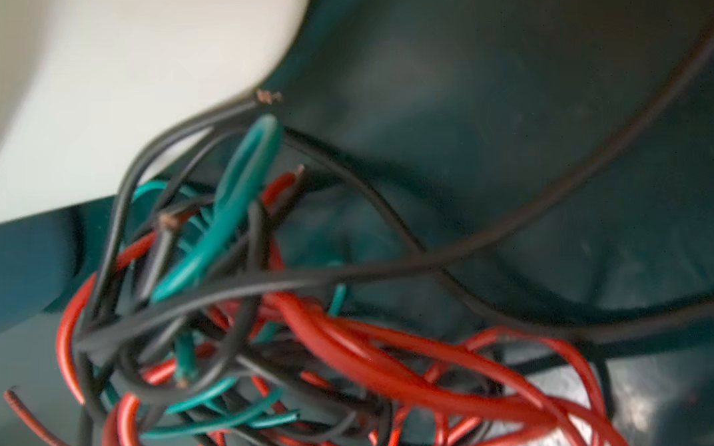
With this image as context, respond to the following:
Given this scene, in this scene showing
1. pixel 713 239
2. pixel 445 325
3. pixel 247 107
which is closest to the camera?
pixel 713 239

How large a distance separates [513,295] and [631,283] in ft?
0.09

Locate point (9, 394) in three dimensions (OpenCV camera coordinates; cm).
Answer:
(-21.7, 10.8, 35.4)

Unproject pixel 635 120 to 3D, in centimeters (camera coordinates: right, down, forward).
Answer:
(5.2, -1.8, 7.6)

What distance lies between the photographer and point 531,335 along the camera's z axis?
3.75 inches

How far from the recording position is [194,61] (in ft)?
0.34

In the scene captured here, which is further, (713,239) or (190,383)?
(190,383)

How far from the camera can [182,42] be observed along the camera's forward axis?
0.10m

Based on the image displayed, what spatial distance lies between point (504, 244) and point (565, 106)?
0.102 feet

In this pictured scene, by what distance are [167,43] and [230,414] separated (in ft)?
0.26

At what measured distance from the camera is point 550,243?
0.09 meters

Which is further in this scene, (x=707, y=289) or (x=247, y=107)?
(x=247, y=107)

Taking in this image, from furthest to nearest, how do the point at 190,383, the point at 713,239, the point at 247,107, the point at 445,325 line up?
the point at 247,107 → the point at 445,325 → the point at 190,383 → the point at 713,239

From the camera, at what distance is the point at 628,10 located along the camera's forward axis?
0.07m

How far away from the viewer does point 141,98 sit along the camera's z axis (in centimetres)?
10.4

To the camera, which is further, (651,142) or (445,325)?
(445,325)

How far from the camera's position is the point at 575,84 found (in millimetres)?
83

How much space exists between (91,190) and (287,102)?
59 millimetres

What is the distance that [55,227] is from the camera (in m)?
0.21

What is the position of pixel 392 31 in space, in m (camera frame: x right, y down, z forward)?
(0.009, -0.040, 0.108)

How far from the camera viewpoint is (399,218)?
0.385ft

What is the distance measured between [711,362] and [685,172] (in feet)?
0.12

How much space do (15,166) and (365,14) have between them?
74 millimetres
